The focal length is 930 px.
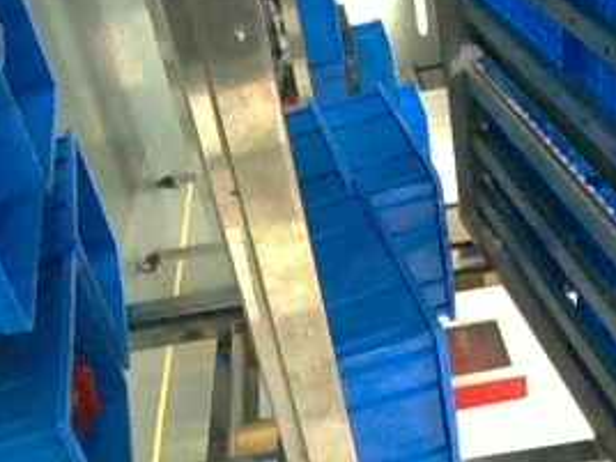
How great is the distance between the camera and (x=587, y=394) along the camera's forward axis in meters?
1.804

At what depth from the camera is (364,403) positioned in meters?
1.372

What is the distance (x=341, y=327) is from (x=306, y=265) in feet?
0.705

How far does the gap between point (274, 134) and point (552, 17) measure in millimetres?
652

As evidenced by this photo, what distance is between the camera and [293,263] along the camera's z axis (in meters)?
1.186

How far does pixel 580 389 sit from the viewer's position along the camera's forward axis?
6.015 ft

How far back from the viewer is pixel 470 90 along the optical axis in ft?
7.091

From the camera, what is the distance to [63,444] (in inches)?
54.84

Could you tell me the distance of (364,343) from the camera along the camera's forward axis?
1330 millimetres

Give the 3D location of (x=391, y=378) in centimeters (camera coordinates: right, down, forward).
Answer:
(12.4, 21.8, 135.2)

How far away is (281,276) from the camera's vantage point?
1194 mm

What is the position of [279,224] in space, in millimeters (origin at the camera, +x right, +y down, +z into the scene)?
(-35, -8, 1151)

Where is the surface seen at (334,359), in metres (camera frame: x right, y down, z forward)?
(0.037, 0.182, 1.295)

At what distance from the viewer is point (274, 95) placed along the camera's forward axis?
1.029m
